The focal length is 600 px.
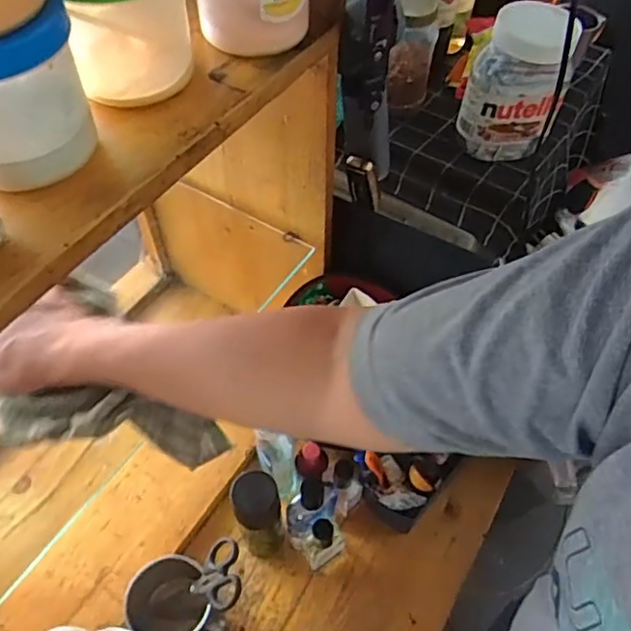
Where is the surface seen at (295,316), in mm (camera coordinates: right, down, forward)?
(-15, 1, 443)

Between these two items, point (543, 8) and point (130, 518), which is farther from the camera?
point (130, 518)

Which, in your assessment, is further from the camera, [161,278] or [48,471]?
[161,278]

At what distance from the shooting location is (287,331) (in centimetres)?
43.7

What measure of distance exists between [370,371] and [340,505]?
36.6cm

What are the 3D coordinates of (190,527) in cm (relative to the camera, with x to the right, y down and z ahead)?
(-14.4, 24.4, 69.8)

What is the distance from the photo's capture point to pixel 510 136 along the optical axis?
2.149ft

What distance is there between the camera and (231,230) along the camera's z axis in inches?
28.83

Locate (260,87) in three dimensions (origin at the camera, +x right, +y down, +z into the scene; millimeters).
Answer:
(-39, -161, 416)

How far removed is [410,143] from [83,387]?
458mm

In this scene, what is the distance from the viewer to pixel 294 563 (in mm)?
699

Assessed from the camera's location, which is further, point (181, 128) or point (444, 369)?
point (181, 128)

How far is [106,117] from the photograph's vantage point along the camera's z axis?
0.385 meters

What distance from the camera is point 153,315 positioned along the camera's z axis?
90.4 centimetres

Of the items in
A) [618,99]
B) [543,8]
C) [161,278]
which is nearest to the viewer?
[543,8]

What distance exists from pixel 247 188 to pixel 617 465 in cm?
48.4

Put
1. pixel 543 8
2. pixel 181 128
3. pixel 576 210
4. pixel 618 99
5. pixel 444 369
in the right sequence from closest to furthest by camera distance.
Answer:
1. pixel 444 369
2. pixel 181 128
3. pixel 543 8
4. pixel 576 210
5. pixel 618 99

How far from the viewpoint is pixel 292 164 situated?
1.916ft

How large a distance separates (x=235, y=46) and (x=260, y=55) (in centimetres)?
1.9

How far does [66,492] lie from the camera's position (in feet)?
2.389

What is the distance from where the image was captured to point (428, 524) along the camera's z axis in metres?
0.722

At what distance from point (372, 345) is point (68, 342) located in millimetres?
257

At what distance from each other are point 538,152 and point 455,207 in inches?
4.87
